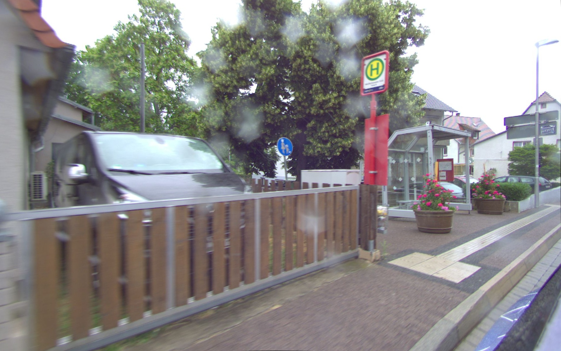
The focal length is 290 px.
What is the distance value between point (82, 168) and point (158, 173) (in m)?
1.34

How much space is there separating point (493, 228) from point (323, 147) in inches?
208

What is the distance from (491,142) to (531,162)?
1641 cm

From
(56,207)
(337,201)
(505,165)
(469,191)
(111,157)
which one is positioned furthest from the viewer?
(505,165)

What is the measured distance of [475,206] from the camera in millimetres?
10713

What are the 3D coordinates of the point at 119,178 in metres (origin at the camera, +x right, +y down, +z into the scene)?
(-1.53, 0.06, 2.82)

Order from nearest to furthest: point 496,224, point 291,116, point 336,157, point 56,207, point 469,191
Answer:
1. point 56,207
2. point 496,224
3. point 469,191
4. point 291,116
5. point 336,157

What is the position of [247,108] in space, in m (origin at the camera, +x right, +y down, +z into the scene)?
(-1.04, -2.15, 10.16)

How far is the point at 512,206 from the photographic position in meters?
9.91

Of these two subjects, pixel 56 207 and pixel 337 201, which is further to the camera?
pixel 337 201

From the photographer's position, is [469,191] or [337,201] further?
[469,191]

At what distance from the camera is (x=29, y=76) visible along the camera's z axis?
3893 millimetres

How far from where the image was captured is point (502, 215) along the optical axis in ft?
28.0

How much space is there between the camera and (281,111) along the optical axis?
1190cm

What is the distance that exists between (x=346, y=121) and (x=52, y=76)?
825 centimetres

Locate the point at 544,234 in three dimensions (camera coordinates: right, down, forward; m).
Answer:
(5.65, 1.26, 6.13)

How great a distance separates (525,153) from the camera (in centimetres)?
2014

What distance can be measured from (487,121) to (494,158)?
18961mm

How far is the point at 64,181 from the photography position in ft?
11.4

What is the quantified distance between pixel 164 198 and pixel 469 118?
5664 centimetres

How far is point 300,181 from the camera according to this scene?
552 cm

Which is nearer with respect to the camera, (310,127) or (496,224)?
(496,224)

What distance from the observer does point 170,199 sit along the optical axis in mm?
2428
